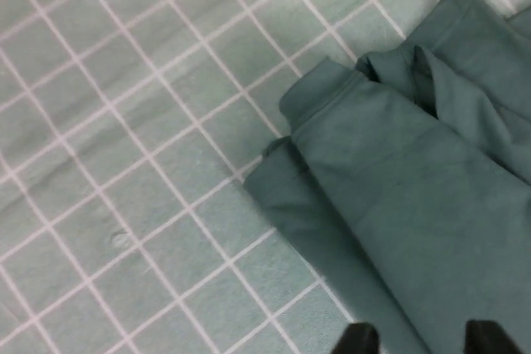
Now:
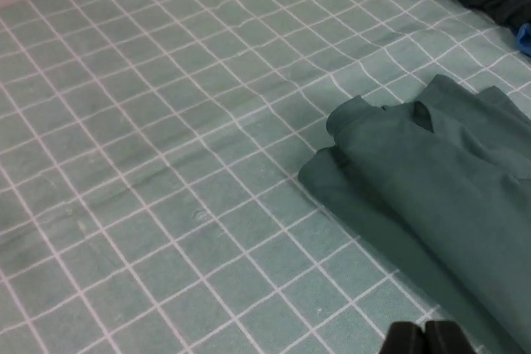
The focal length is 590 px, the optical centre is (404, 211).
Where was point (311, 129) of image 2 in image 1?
[266, 85]
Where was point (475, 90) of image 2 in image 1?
[511, 6]
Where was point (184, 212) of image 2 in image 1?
[98, 235]
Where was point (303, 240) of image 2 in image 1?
[254, 280]
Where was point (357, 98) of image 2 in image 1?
[329, 50]
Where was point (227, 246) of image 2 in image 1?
[155, 288]
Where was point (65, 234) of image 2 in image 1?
out of view
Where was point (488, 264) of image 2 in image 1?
out of view
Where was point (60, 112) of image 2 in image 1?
out of view
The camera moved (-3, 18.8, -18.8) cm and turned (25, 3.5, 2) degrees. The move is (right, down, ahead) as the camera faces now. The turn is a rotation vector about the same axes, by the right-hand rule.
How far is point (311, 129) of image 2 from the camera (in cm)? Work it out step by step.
In image 1: (266, 85)
Lens distortion: small
Without the rotation = (266, 85) rotated by (-25, -3.5, -2) degrees = (226, 352)
Parallax in y = 352 − 129 = 223 px
Pixels from centre = 352 − 211 = 141 px
Depth = (focal length × move down − pixels from centre × move ahead) / parallax = (590 × 18.8 − 141 × (-18.8)) / 223 = (11092 − (-2650.8)) / 223 = 13742.8 / 223 = 61.6 cm
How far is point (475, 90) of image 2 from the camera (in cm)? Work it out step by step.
In image 1: (511, 6)
Lens distortion: small
Without the rotation = (511, 6) rotated by (-25, -3.5, -2) degrees = (467, 269)
Parallax in y = 269 − 90 = 179 px
Pixels from centre = 269 − 211 = 58 px
Depth = (focal length × move down − pixels from centre × move ahead) / parallax = (590 × 18.8 − 58 × (-18.8)) / 179 = (11092 − (-1090.4)) / 179 = 12182.4 / 179 = 68.1 cm
